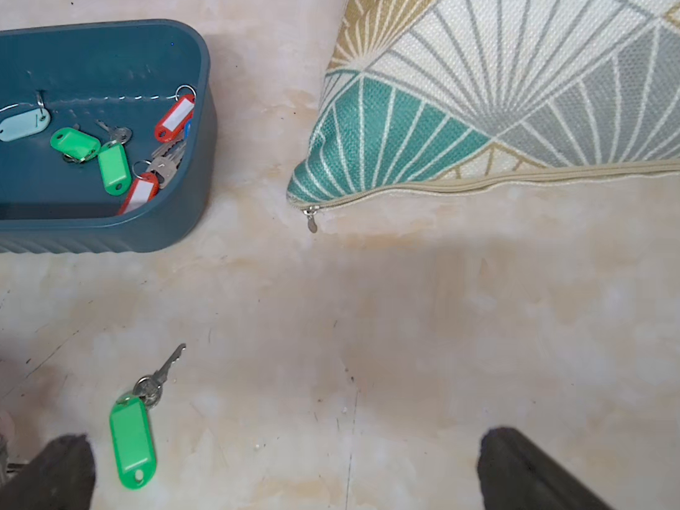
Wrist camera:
> To slide the red tag at <168, 130> to the nearest side edge of the photo, which way should it move, right or left?
left
> In pixel coordinates with the origin at the top-left and y increasing downward, which has the smaller y value: the red tag at <168, 130> or the green tag at <130, 415>?
the red tag
> Which border of the frame, left or right, lies furthest from the green tag at <130, 415>?
right
> Would you disagree or agree with calling it a mistake to say the green tag at <130, 415> is right of the gripper from the camera's view?
agree
> If you slide a card upward over the picture from the bottom, which of the green tag at <130, 415> or the red tag at <168, 130> disappears sooner?
the green tag
